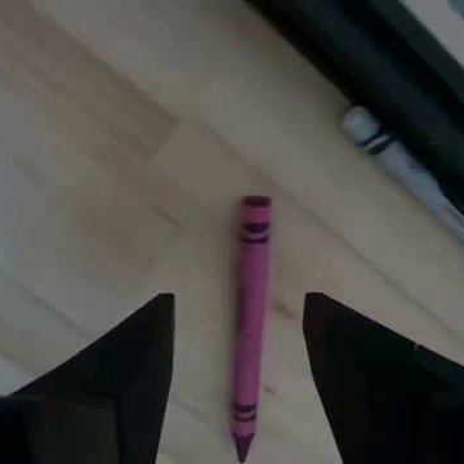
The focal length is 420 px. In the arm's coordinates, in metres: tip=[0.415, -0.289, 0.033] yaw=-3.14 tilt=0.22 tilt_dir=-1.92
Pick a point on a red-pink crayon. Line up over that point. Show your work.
Red-pink crayon: pixel (255, 219)
Going straight down, the gripper lands at: (230, 278)
Offset right in the picture ≈ 0.007 m
Offset up in the picture ≈ 0.020 m
Picture right, in the arm's axes = (cos(yaw), sin(yaw)) = (cos(-3.14), sin(-3.14)) = (-1.000, -0.002)
Picture up, in the arm's axes = (-sin(yaw), cos(yaw)) = (0.002, -1.000)
Move = offset right · picture right + offset up · picture up = 0.007 · (-1.000, -0.002) + 0.020 · (0.002, -1.000) = (-0.007, -0.020) m
Goal = tip + move = (0.415, -0.289) + (-0.007, -0.020) = (0.408, -0.309) m
Distance to move = √((-0.007)² + (-0.020)²) = 0.021 m
Lined up to begin with (within 0.02 m)? 0.021 ≥ 0.02, so no
